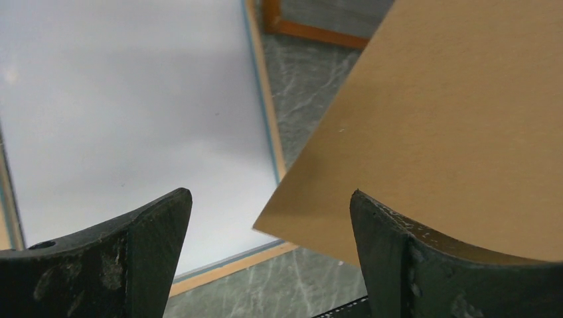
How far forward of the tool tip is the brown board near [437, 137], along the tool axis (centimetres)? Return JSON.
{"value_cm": 2.9}
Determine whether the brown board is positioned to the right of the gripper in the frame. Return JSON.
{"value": true}
